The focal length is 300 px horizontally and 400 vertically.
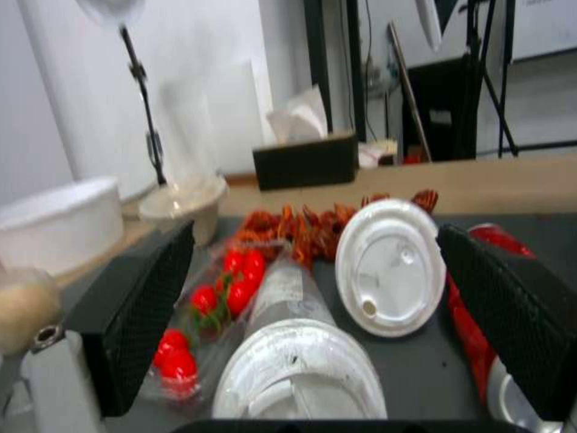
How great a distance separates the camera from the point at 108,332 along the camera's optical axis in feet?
0.246

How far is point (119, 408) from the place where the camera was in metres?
0.079

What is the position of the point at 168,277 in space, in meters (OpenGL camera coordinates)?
(-0.041, -0.016, -0.102)

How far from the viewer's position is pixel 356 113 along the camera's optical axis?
131.2cm

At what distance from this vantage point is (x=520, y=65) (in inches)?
83.05

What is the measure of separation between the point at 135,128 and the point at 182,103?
8.76 inches

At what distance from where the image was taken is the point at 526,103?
216.9 cm

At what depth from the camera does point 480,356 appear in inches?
7.94

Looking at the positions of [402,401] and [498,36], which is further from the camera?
[498,36]

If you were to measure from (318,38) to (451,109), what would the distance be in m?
1.951

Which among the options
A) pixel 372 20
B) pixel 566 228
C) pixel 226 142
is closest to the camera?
pixel 566 228

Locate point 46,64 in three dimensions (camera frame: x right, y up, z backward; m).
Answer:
(-0.885, 0.418, -1.081)

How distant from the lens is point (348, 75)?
4.182 ft

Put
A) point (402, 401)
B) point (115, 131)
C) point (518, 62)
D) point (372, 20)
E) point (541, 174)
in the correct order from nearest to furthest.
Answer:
1. point (402, 401)
2. point (541, 174)
3. point (115, 131)
4. point (518, 62)
5. point (372, 20)

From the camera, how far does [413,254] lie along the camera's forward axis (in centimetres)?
23.6

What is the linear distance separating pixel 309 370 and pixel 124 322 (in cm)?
8.4

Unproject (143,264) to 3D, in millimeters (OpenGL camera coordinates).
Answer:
(-45, -11, -92)

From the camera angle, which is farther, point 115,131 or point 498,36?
point 498,36

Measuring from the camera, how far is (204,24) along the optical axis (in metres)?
0.784

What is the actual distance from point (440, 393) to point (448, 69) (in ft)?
8.280

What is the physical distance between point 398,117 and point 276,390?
2.542 m

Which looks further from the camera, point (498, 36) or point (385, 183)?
point (498, 36)

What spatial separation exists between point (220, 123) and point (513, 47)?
2.139 m
